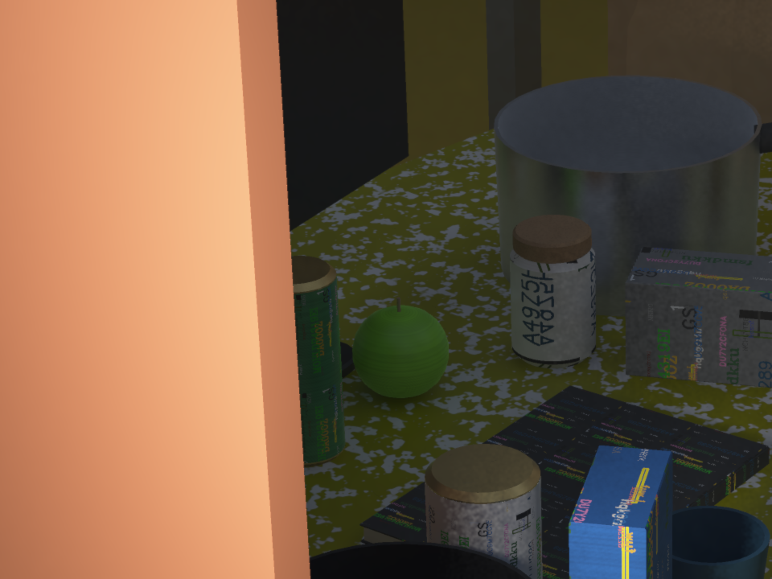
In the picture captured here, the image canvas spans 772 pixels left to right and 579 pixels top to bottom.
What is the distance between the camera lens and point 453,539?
1553 mm

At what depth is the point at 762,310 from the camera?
188.4 cm

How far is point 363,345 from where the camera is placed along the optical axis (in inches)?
74.49

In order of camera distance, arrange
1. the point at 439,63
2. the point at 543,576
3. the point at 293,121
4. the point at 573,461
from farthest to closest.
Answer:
the point at 439,63 > the point at 293,121 > the point at 573,461 > the point at 543,576

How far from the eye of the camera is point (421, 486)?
1774 mm

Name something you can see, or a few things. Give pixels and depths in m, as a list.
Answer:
- jar [552,291]: 1.917 m

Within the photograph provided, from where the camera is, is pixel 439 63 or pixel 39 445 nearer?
pixel 39 445

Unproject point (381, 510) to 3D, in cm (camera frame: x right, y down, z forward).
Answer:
(-0.3, 14.0, 174.7)

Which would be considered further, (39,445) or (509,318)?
(509,318)

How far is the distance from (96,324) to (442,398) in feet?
2.27

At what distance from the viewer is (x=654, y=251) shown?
1.95 m

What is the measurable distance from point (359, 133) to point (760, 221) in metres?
0.34

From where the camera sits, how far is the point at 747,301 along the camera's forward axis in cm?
188.5

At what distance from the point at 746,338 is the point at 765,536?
37.0 cm

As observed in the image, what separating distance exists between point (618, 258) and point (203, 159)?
0.89m

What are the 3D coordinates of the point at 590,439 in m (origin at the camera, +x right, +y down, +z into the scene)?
(0.136, 0.099, 1.822)

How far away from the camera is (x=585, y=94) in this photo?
7.055ft

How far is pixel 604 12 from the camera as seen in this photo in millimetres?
4499
